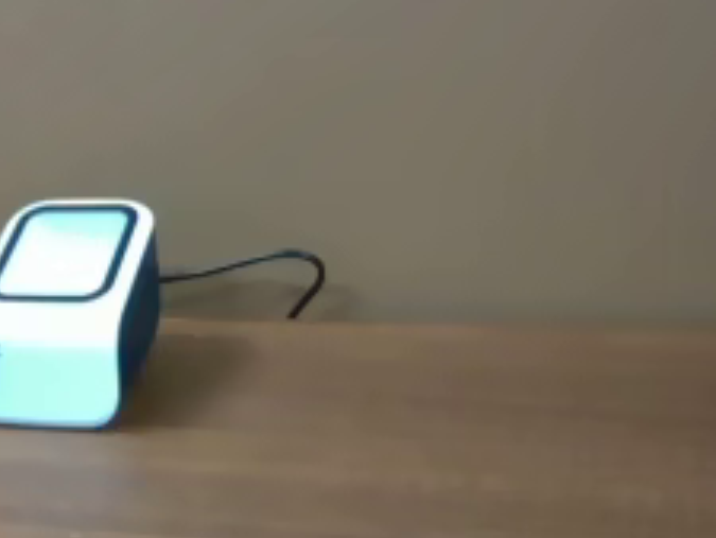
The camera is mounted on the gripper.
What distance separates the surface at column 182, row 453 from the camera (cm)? It's roughly 49cm from the lens.
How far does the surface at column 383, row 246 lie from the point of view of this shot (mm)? It's about 629mm away.
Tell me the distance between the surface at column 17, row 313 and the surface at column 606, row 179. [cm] Just about 33cm.
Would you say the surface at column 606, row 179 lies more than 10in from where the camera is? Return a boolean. true
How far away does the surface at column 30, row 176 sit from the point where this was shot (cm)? Roughly 64cm.
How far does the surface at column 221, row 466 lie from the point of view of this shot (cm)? Estimated at 48cm.
